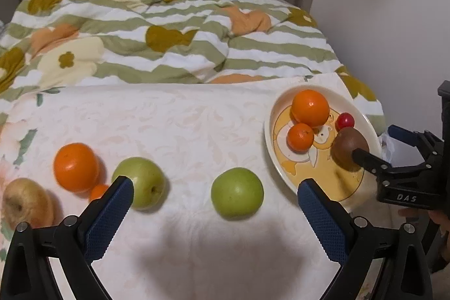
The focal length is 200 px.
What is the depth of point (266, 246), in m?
0.186
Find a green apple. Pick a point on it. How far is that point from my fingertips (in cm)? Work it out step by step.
Where the fingertips would meet: at (216, 174), depth: about 13.1 cm
Green apple: at (237, 192), depth: about 17.6 cm
Ahead = object depth - fingertip depth = 17.6 - 13.1 = 4.5 cm
Right of the fingertips: about 1.9 cm
Down from the fingertips: about 3.0 cm
Total distance = sqrt(ahead^2 + right^2 + down^2) = sqrt(4.5^2 + 1.9^2 + 3.0^2) = 5.7 cm
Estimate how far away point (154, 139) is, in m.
0.246
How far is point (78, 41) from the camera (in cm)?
55.2
